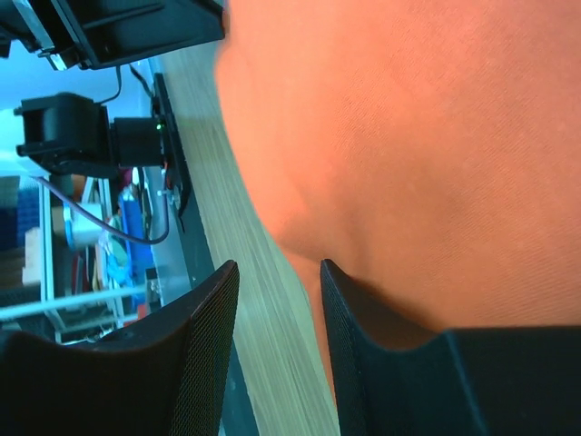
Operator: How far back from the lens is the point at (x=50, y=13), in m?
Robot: Roughly 0.203 m.
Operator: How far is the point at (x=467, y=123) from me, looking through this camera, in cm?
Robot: Close to 8.6 cm.
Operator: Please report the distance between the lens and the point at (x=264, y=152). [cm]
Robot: Looks like 19.2 cm.
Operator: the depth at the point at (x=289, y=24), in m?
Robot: The camera is 0.153 m from the point at (x=289, y=24).
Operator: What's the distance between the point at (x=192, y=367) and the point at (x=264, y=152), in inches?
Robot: They're about 5.2 in apart.
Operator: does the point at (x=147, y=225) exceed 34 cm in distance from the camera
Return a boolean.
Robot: True
